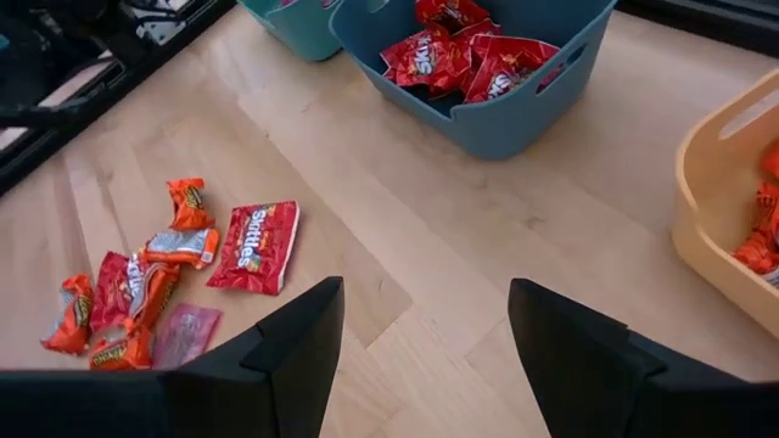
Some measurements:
If the robot collected items in top-down order as shown in the photo, which of the red sweet seen at [263, 223] or the pinkish-mauve packet seen at [190, 324] would be collected earlier?

the red sweet

Is the strip of image to the left of the red sweet seen at [263, 223] wider than the strip to its right?

no

Suppose you stand behind the camera facing the same way. Which shoulder, left or right, is the yellow bin seen at [718, 158] farther from?

left

Treating the image as a 2D array with row 0 at the bottom, is the red sweet seen at [263, 223] in a lower-numbered row than the orange candy seen at [68, 338]?

no

If the orange candy seen at [68, 338] is the target, is a leftward correction in the camera view the wrong move?

no

Trading the positions of the orange candy seen at [68, 338] and the red sweet seen at [263, 223], which of them, the orange candy seen at [68, 338] or the red sweet seen at [263, 223], moves to the left?

the red sweet

